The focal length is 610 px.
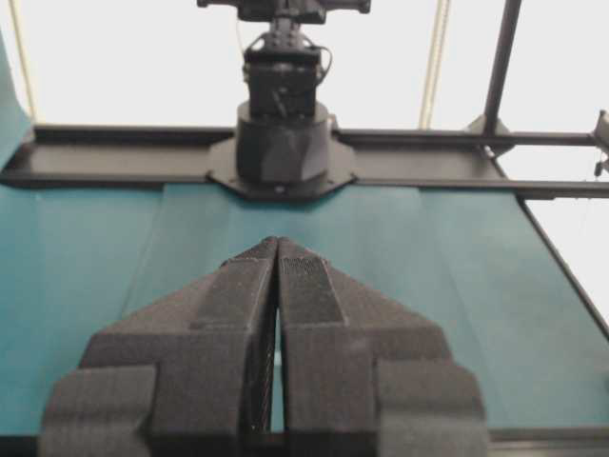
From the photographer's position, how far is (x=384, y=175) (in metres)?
0.869

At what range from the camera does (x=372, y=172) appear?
2.875 ft

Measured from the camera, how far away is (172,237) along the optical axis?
2.294 feet

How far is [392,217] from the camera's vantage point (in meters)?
0.753

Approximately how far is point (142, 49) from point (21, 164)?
469mm

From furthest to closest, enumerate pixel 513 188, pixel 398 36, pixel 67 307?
pixel 398 36, pixel 513 188, pixel 67 307

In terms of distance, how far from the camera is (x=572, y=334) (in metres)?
0.569

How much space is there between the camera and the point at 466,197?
81.8 cm

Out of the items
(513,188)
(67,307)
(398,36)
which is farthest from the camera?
(398,36)

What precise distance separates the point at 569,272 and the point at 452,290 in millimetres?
140

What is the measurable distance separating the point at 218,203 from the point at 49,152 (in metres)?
0.319

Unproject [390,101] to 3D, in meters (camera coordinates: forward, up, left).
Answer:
(1.322, 0.269, -0.214)

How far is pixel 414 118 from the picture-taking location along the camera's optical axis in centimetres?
134.0

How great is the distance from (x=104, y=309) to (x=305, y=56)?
0.345 metres

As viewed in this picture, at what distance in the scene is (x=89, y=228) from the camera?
28.77 inches

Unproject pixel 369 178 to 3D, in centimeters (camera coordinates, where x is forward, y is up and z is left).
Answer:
(83.8, 6.4, -10.6)

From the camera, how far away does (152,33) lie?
123.0cm

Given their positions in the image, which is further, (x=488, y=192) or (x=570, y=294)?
(x=488, y=192)

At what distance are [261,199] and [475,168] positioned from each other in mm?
344

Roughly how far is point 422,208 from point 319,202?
0.132 meters

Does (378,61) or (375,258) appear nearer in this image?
(375,258)

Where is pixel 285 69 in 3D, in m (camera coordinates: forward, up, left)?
(0.681, 0.175, 0.008)

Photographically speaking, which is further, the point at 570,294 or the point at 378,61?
the point at 378,61
